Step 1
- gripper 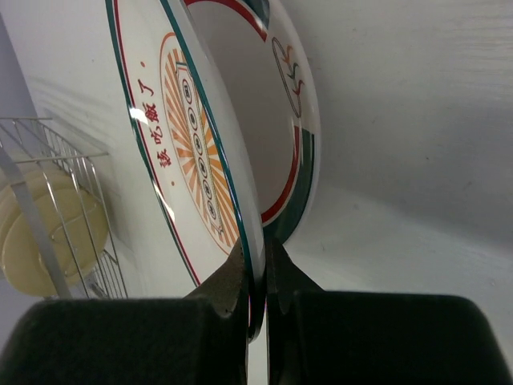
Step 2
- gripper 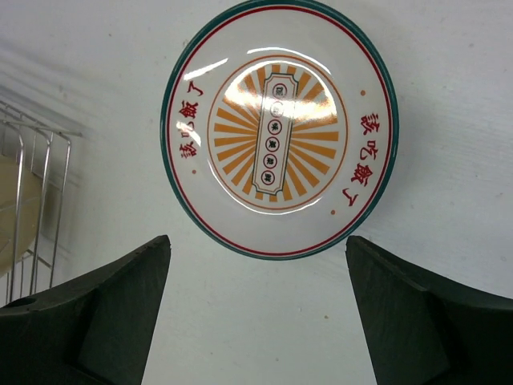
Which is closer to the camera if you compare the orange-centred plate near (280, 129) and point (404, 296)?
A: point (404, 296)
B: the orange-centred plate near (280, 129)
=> A
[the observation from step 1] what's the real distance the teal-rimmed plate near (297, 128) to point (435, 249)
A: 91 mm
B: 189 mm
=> A
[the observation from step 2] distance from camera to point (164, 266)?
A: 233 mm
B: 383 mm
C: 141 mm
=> C
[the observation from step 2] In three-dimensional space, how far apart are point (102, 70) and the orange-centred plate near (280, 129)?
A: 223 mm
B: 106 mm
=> A
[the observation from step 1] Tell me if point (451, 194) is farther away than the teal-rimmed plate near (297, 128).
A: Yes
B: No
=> B
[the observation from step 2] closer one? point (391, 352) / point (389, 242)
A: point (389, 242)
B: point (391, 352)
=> B
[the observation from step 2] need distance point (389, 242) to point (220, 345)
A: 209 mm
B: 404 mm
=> A
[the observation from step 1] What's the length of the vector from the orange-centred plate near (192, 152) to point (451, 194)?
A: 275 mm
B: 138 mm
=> B
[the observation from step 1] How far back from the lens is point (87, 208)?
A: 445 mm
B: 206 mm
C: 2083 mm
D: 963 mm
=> A
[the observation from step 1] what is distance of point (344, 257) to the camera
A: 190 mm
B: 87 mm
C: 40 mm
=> A
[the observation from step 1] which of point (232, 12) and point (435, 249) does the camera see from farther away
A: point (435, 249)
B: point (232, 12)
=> B
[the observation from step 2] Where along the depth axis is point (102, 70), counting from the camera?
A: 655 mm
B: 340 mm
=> B
